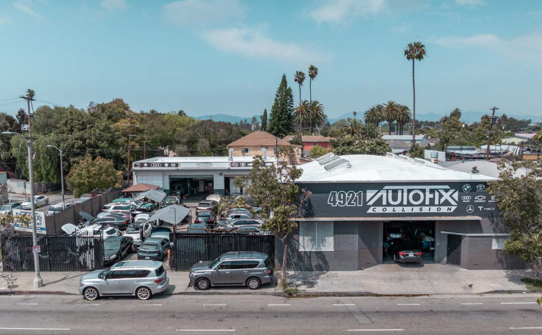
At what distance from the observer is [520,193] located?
17544 millimetres

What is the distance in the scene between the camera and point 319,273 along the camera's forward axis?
20.2 meters

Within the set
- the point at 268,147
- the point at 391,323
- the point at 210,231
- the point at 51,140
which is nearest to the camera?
the point at 391,323

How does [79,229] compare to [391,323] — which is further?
[79,229]

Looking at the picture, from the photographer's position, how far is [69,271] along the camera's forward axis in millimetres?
21230

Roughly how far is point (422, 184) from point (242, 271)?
10.1m

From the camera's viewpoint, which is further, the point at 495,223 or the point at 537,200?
the point at 495,223

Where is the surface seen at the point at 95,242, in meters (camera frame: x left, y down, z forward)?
(9.62, 4.12, 20.93)

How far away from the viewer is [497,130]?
262 feet

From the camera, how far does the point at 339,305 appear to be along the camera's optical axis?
16.4 m

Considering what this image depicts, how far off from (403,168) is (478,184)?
3840mm

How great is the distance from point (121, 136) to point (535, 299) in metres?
54.7

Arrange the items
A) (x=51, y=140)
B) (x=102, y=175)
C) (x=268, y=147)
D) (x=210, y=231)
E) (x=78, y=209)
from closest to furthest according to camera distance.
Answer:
(x=210, y=231), (x=78, y=209), (x=102, y=175), (x=51, y=140), (x=268, y=147)

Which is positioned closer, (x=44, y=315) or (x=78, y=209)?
(x=44, y=315)

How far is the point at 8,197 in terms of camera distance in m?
47.3

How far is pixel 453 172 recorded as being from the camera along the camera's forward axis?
69.6 feet

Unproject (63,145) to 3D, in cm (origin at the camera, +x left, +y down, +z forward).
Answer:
(2793, -295, 5108)

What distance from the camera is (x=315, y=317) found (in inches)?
591

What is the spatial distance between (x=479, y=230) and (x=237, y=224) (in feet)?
51.2

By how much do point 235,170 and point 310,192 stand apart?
2712cm

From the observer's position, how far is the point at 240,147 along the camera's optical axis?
63.4m

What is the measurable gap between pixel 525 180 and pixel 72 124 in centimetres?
5439

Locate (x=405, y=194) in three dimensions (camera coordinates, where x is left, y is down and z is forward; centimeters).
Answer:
(-695, 141, 1981)
